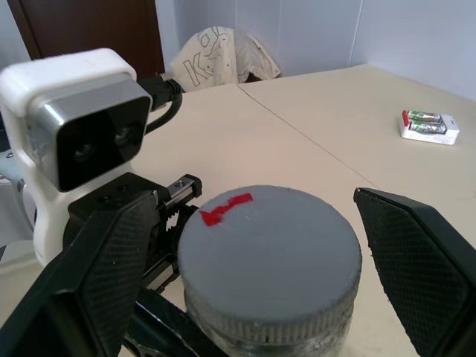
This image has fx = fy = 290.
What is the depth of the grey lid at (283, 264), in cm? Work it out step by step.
True span ≈ 4.7 cm
Edge pixels: (179, 264), (361, 264)
Apparent span = 361 - 179 = 182 px
Depth = focal length * true span / apparent span = 290 * 4.7 / 182 = 7.5 cm
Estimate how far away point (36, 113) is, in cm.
9.3
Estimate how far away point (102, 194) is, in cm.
13.5
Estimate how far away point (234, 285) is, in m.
0.068
